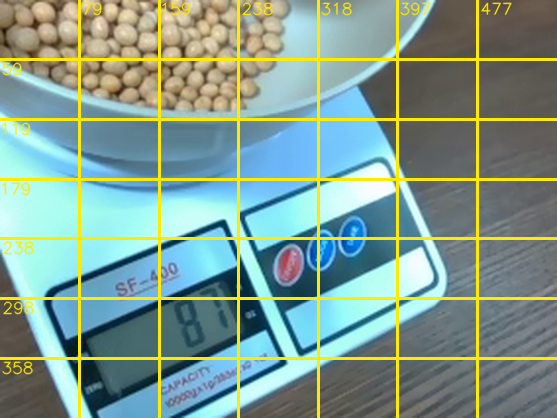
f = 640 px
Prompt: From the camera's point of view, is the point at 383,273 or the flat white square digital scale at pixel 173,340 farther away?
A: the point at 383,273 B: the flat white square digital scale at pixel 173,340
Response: A: the point at 383,273

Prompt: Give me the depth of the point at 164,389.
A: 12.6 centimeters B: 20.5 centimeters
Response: B: 20.5 centimeters

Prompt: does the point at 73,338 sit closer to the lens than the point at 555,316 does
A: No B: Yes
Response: B: Yes

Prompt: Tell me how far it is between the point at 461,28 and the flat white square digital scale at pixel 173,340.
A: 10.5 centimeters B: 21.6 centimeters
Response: B: 21.6 centimeters

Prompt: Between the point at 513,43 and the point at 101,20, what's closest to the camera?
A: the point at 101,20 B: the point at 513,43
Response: A: the point at 101,20

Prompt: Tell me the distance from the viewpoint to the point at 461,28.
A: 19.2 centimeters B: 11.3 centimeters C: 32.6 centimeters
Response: C: 32.6 centimeters

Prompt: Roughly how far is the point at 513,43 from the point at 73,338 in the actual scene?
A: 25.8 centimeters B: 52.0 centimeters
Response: A: 25.8 centimeters

